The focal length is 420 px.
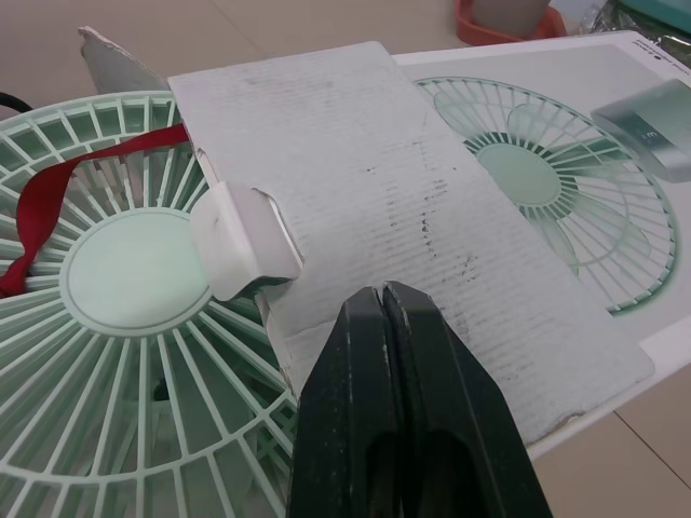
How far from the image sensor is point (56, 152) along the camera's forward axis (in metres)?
0.125

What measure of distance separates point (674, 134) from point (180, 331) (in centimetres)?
20.5

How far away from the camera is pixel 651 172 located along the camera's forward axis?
156 millimetres

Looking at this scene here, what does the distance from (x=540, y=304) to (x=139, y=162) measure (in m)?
0.122

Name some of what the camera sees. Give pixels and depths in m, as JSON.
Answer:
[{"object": "fan", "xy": [119, 282], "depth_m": 0.106}]

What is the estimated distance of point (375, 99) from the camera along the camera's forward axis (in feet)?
0.477

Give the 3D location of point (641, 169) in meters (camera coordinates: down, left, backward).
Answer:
(-0.035, -0.110, -0.156)

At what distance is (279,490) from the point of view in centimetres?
8.6

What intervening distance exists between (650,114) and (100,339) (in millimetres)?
223

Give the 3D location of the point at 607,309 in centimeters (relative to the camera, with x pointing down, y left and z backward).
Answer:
(1.2, -7.0, -11.3)

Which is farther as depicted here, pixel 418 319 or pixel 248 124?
pixel 248 124

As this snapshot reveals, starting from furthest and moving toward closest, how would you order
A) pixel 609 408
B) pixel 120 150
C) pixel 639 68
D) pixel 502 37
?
pixel 502 37 > pixel 639 68 > pixel 120 150 > pixel 609 408

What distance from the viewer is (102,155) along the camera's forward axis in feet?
0.397

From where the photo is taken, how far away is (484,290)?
0.359 feet

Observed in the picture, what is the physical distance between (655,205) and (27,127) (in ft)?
0.669

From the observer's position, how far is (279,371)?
109 mm

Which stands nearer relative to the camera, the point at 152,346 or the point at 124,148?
the point at 152,346

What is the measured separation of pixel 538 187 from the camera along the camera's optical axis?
0.454 ft
